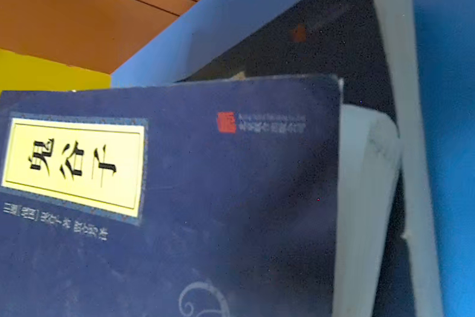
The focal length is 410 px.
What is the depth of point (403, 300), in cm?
13.0
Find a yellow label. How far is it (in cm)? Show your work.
Location: (68, 161)
Edge pixels: (70, 200), (78, 123)
Size in the image = √((78 - 70)² + (200 - 123)²) = 77 px
Physical size ≈ 2.8 cm
Depth = focal length · physical size / size in the image = 410 · 2.8 / 77 = 14.9 cm
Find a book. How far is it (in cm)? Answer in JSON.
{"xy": [181, 222], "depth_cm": 12.4}
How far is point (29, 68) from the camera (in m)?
0.366
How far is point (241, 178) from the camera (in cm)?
11.3
